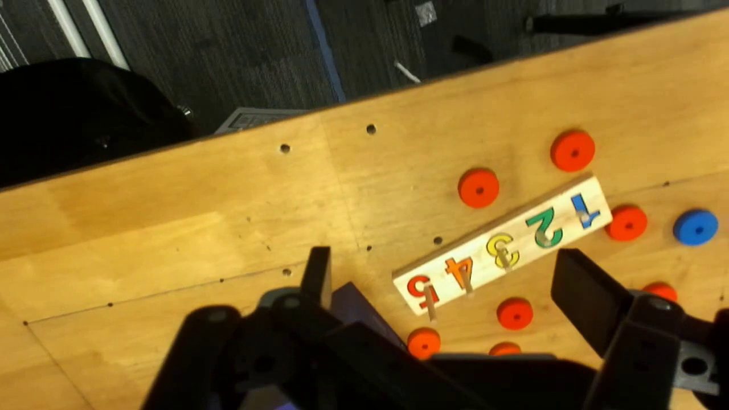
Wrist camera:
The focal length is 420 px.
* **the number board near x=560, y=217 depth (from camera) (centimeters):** 39.9
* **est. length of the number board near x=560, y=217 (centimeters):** 21.6
